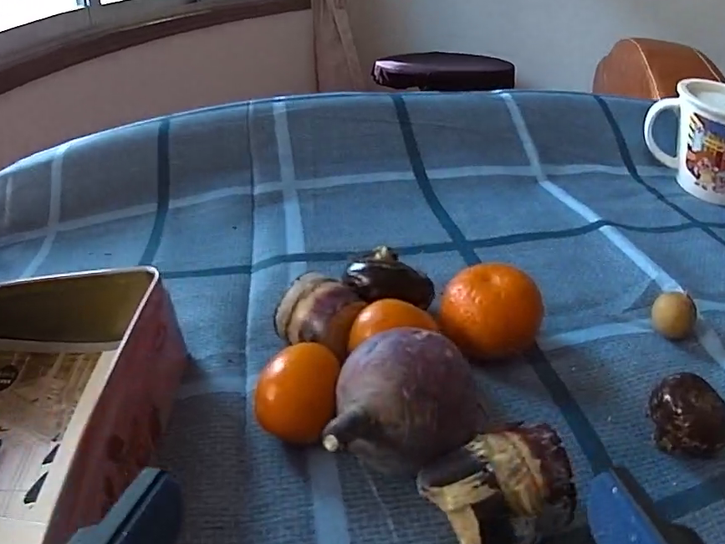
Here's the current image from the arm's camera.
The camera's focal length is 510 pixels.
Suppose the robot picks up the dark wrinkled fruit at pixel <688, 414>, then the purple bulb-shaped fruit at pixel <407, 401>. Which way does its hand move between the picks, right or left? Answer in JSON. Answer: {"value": "left"}
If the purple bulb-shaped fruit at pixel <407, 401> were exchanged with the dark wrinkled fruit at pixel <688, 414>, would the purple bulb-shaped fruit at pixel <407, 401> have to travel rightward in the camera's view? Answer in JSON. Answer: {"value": "yes"}
